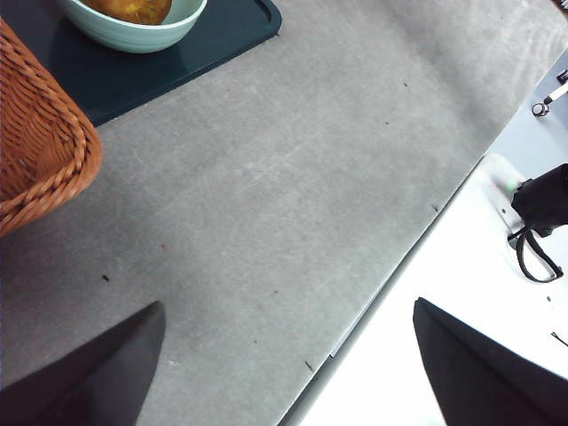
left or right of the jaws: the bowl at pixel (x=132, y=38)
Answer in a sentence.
In the photo, the bowl at pixel (x=132, y=38) is found to the left of the gripper.
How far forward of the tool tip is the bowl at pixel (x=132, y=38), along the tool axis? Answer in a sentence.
Along the tool axis, the bowl at pixel (x=132, y=38) sits beyond the tool tip by 22.5 cm.
